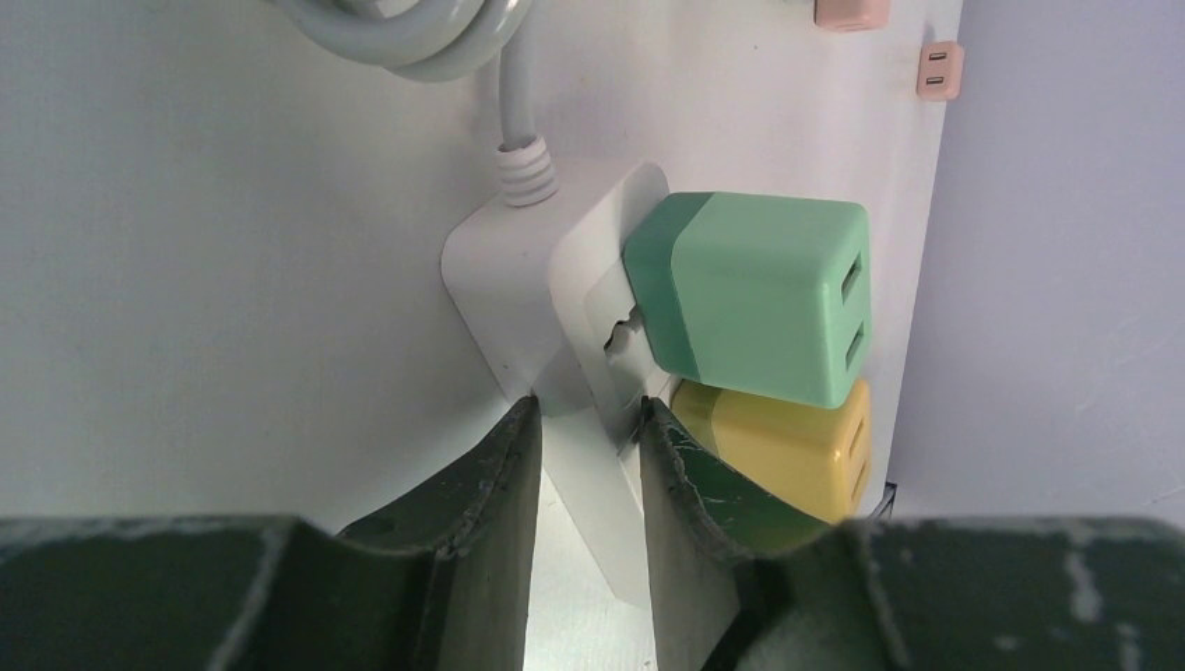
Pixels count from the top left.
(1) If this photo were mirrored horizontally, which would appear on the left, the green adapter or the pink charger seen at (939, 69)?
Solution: The pink charger.
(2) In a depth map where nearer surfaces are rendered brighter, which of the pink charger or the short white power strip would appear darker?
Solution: The pink charger.
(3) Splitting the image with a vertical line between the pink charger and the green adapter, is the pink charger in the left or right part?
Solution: Right.
